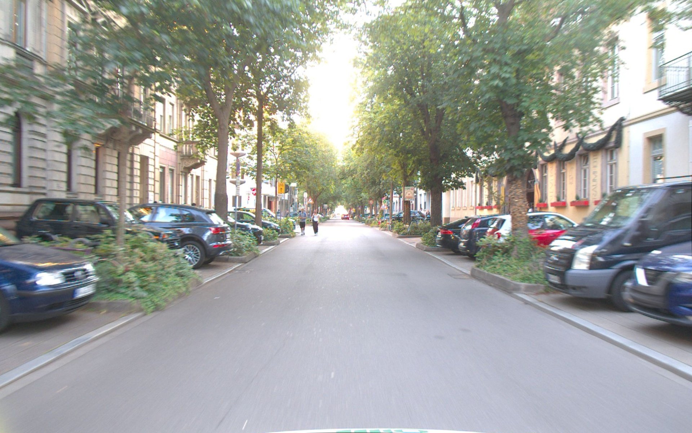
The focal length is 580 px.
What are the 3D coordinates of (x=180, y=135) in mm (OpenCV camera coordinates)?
(-10144, -4384, 34385)

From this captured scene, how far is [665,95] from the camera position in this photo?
1636 cm

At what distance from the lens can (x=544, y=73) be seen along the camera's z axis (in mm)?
13659

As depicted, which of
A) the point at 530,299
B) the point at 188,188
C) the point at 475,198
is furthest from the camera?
the point at 475,198

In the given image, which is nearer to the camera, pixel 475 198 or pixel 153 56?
pixel 153 56

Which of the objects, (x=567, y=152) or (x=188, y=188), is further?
(x=188, y=188)

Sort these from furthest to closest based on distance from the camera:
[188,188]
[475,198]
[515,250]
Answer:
[475,198] → [188,188] → [515,250]

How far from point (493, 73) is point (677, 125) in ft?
26.8

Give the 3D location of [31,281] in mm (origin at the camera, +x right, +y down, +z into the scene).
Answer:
(-3756, 770, 6833)

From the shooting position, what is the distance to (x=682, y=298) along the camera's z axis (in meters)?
6.80

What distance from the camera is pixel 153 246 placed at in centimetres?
1207

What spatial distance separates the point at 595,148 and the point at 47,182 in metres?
19.9

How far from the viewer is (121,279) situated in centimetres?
922

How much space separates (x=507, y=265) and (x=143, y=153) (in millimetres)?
20139

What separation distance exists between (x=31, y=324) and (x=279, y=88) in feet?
76.2

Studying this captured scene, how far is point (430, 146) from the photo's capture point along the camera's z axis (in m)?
24.4

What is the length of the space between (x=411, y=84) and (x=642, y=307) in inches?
629

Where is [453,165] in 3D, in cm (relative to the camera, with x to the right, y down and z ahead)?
(399, -176, 2270)

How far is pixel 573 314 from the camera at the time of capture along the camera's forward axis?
926 cm

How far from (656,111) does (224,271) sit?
1428cm

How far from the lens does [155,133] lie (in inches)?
1179

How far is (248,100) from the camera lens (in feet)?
84.2

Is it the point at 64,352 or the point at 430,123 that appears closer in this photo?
the point at 64,352
